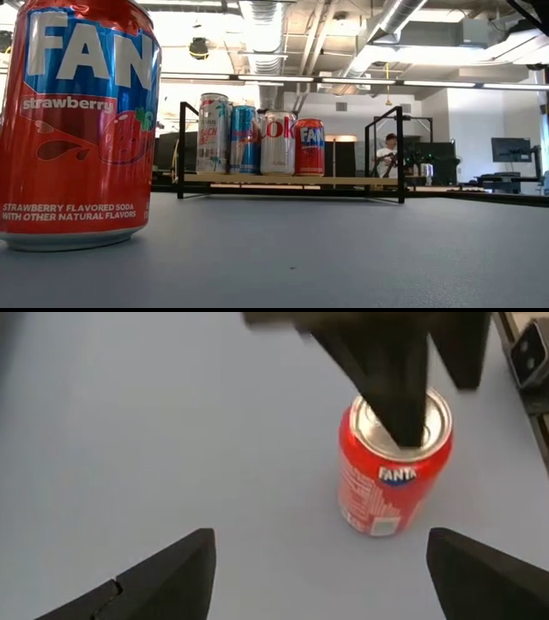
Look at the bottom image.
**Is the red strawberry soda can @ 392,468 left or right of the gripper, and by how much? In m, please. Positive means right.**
+0.047

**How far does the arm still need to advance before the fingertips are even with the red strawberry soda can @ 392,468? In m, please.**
0.107

